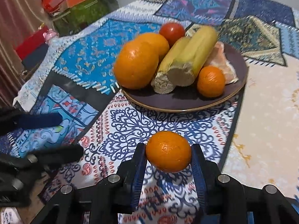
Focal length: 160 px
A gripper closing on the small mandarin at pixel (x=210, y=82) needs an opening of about 3.3 cm.
